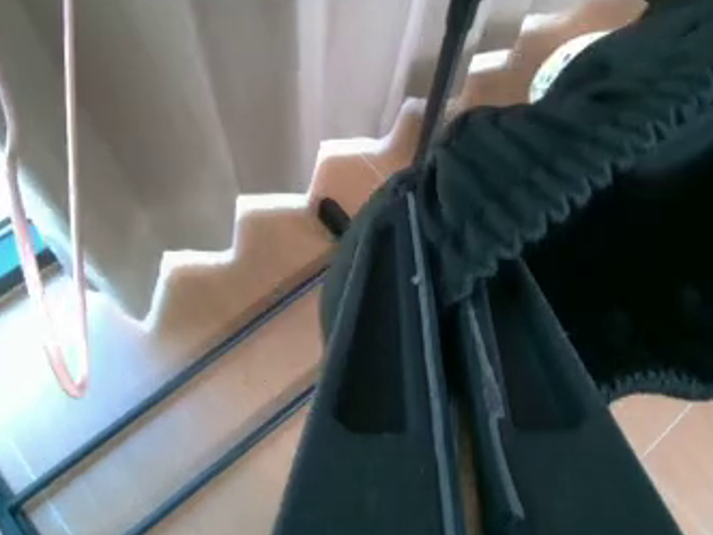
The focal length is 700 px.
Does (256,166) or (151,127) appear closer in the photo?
(151,127)

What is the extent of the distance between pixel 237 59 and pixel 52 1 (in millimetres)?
293

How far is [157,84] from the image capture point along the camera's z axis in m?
0.857

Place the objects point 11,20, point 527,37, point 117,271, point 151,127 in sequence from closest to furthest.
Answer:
point 11,20 < point 151,127 < point 117,271 < point 527,37

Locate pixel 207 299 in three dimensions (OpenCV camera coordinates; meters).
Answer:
(-0.272, 0.057, 1.305)

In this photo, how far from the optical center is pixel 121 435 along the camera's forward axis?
120.5 centimetres

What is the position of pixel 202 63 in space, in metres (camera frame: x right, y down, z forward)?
(-0.210, -0.282, 0.969)

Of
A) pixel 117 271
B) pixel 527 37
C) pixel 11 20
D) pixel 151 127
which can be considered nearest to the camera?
pixel 11 20

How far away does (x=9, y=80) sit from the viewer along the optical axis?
0.716 metres

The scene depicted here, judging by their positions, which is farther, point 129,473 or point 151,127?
point 129,473

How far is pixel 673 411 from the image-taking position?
1.250 m

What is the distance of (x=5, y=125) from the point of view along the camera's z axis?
0.727 metres

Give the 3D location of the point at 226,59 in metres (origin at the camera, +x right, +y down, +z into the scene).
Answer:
(-0.177, -0.288, 0.966)

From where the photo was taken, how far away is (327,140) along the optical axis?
1378 millimetres

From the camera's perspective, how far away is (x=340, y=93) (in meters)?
1.235

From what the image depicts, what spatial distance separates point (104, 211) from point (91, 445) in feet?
1.403

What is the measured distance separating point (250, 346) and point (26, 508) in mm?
436

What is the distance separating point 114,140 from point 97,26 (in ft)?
0.749

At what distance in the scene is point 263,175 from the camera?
4.173 ft

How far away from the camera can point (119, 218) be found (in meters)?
1.052

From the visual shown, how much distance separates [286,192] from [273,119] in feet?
0.823

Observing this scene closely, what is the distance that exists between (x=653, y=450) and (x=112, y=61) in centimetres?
106.1

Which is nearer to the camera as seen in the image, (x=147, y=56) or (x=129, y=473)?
(x=147, y=56)
